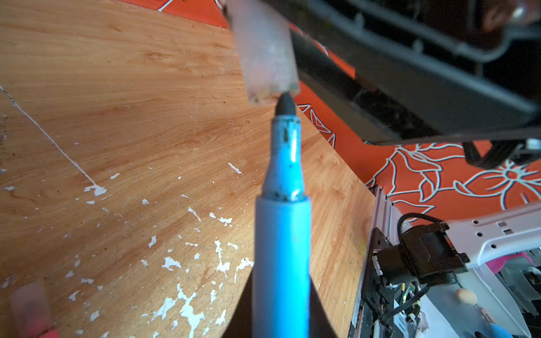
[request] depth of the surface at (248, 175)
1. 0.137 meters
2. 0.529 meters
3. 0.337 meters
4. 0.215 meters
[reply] 3
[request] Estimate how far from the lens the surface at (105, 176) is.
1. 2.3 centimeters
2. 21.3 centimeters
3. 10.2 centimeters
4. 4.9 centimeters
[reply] 2
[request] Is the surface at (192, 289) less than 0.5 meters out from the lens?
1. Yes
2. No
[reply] 1
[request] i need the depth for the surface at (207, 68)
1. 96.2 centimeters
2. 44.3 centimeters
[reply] 2
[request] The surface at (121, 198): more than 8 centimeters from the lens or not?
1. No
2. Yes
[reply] 2
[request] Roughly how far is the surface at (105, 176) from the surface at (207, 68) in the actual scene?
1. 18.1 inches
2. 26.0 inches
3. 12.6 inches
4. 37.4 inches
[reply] 3
